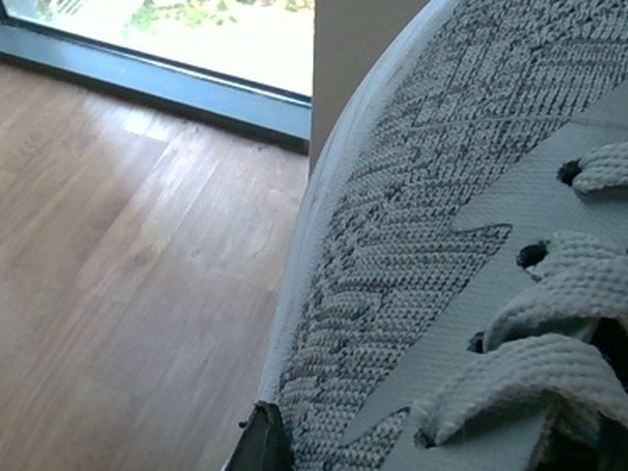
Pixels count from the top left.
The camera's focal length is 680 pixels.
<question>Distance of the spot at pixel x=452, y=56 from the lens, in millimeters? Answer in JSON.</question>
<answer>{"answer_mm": 125}</answer>
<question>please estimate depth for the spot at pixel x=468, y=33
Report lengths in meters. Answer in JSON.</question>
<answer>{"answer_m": 0.127}</answer>
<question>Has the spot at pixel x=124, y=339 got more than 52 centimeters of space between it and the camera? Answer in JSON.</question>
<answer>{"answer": true}</answer>
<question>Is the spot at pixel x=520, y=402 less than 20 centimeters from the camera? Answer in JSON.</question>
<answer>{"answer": true}</answer>
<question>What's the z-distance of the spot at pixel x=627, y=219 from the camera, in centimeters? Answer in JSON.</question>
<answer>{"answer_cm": 8.8}</answer>
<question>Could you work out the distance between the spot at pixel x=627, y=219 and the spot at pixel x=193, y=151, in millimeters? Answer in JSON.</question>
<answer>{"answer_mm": 1169}</answer>
